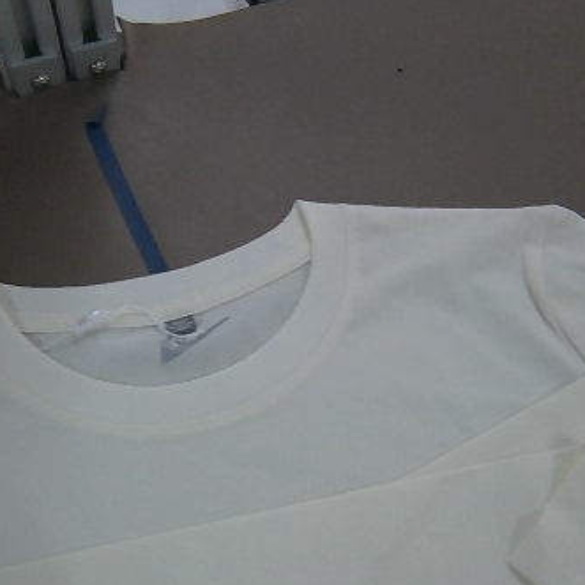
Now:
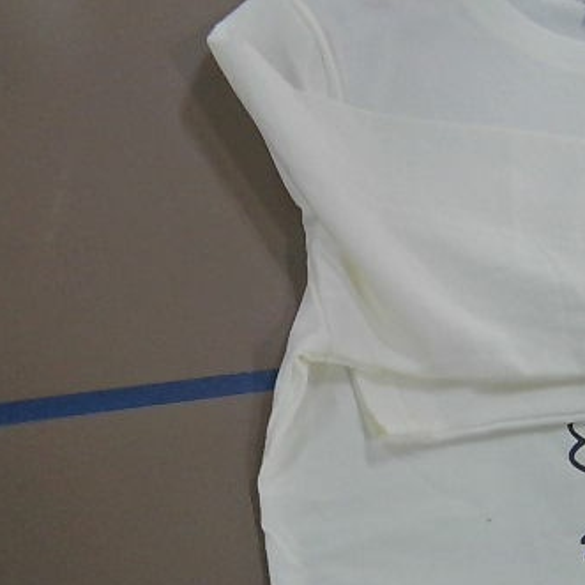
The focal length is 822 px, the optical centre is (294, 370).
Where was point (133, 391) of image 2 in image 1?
out of view
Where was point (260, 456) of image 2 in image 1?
out of view
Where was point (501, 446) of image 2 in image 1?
out of view
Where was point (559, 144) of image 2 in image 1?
[139, 552]
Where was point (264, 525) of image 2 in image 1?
out of view
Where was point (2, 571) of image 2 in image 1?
out of view
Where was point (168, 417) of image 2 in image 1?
out of view
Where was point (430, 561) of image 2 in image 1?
out of view
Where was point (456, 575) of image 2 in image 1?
out of view
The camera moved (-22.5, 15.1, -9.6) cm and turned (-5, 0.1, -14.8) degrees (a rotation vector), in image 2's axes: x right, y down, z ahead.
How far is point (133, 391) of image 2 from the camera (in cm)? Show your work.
In image 1: out of view, so can't triangulate
Depth by eye ~ 35.3 cm
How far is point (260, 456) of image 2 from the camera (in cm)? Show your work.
In image 1: out of view, so can't triangulate
Depth by eye ~ 35.6 cm
